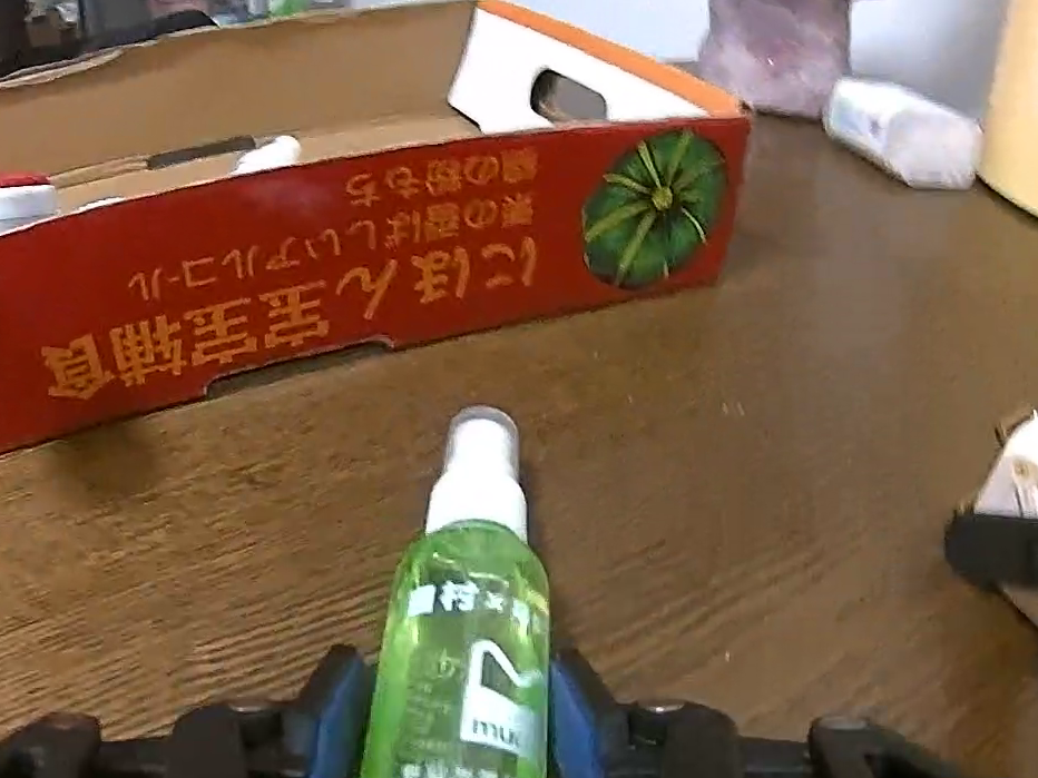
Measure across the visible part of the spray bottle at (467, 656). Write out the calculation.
True size ≈ 2.8 cm
Opposite edges: (380, 652), (551, 660)
Size in the image = sqrt((551 - 380)^2 + (660 - 652)^2) = 171 px
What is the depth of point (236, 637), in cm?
18.1
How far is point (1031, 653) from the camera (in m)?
0.173
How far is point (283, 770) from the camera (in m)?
0.095
